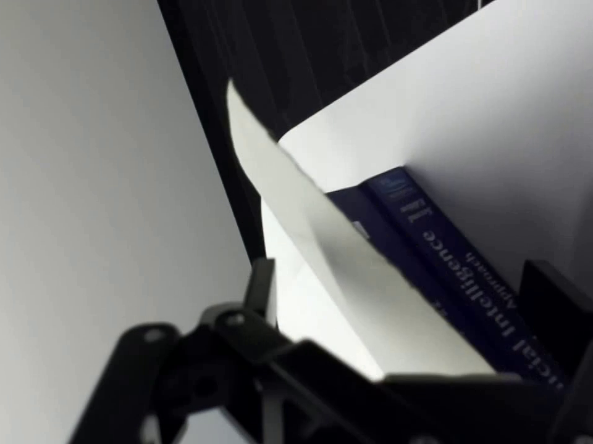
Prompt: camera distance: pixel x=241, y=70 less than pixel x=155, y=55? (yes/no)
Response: yes

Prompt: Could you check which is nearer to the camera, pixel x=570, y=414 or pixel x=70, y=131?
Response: pixel x=570, y=414

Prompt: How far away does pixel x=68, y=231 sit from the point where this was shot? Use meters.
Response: about 1.90 m

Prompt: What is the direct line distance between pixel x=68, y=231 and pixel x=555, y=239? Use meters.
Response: about 1.97 m

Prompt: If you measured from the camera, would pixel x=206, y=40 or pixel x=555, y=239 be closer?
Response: pixel x=555, y=239

